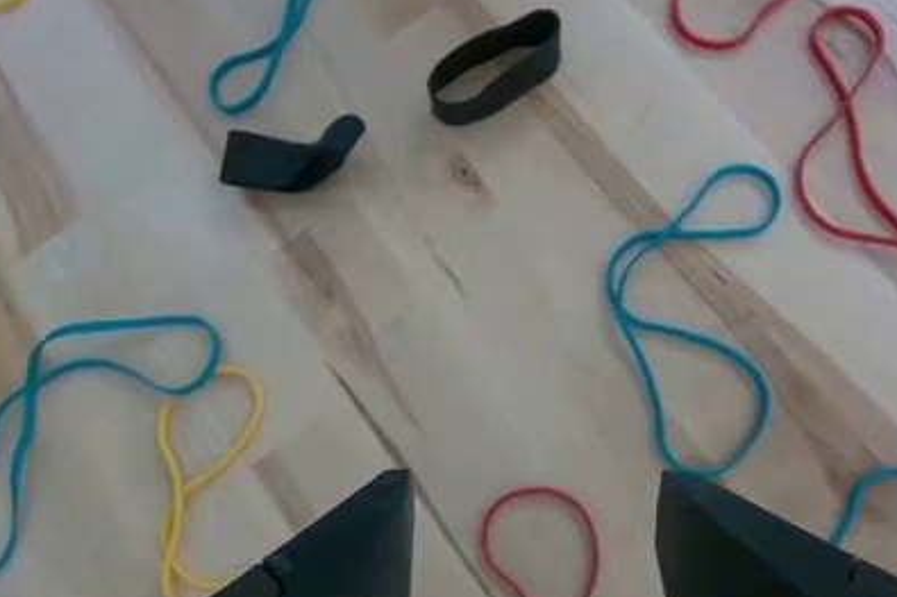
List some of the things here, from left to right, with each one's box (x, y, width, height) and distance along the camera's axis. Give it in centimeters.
- black rubber band: [220, 113, 146, 80]; 27.9 cm
- black rubber band: [427, 9, 134, 116]; 27.3 cm

